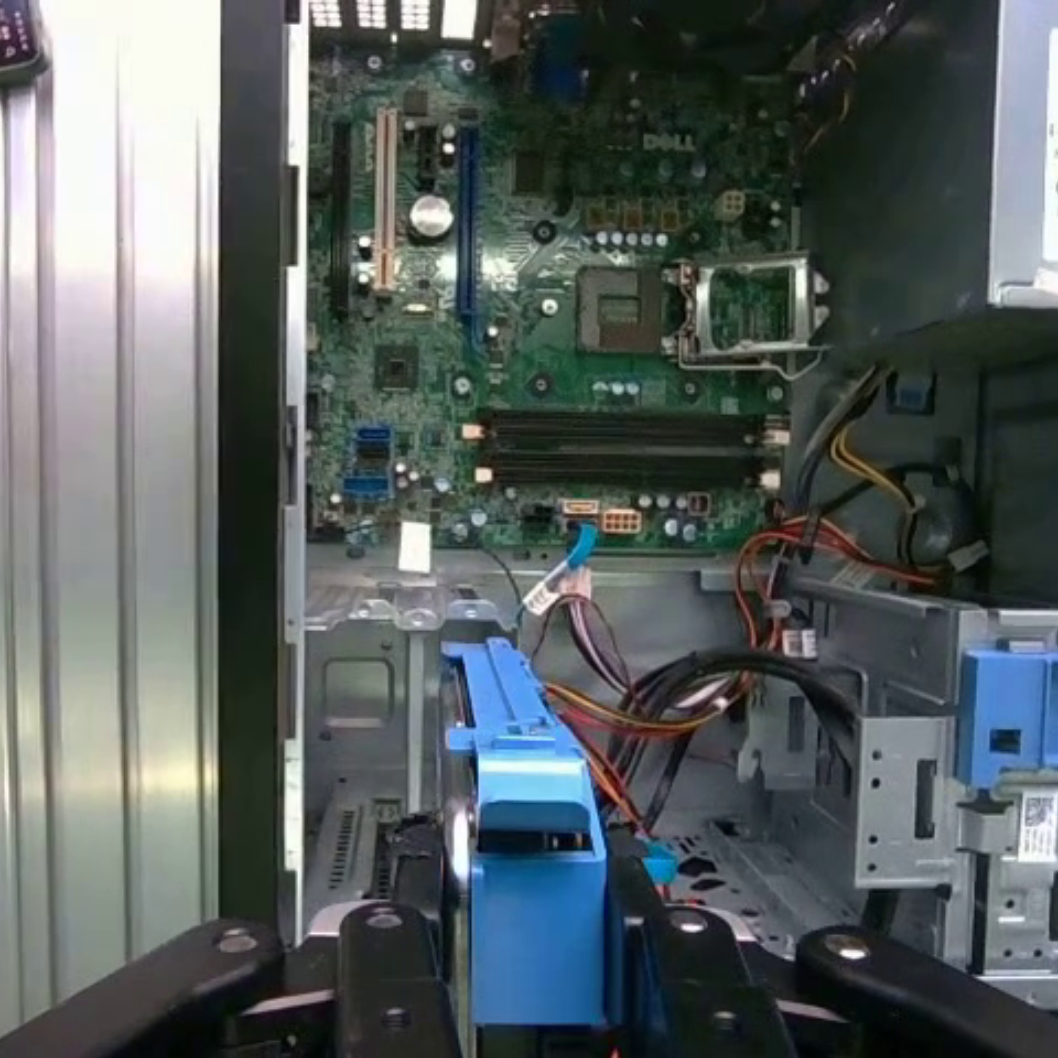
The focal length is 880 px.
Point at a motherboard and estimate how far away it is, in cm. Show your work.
Location: (510, 225)
Edge pixels: (546, 543), (554, 85)
Span in pixels = √((554 - 546)² + (543 - 85)²) = 458 px
Real span ≈ 22.4 cm
Distance = focal length × real span / span in pixels = 880 × 22.4 / 458 = 43.0 cm
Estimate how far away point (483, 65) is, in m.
0.422
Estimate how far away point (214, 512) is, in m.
0.441
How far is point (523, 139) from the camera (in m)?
0.424
